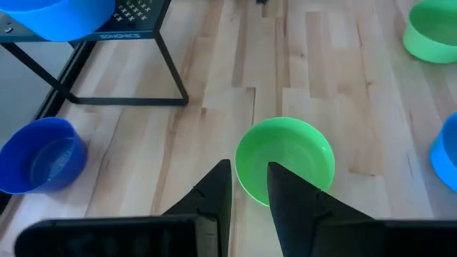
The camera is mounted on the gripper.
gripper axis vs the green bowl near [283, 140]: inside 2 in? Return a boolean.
False
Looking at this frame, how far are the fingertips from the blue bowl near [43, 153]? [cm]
Approximately 41.5 cm.
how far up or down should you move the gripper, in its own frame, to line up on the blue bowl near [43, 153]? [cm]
Down by 10.9 cm.
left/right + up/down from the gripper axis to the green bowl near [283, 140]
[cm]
Right by 6.5 cm and down by 7.1 cm.
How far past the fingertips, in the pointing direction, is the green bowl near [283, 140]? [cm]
Approximately 21.3 cm.
